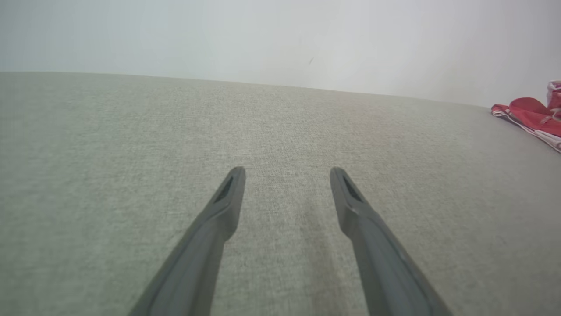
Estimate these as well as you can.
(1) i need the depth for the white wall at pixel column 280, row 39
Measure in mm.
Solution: 445 millimetres
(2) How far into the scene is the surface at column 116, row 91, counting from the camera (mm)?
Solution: 210 millimetres
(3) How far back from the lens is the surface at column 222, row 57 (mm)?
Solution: 440 millimetres
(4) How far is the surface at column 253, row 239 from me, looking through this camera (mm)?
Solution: 107 millimetres
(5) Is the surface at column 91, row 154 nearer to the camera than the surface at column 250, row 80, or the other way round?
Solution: The surface at column 91, row 154
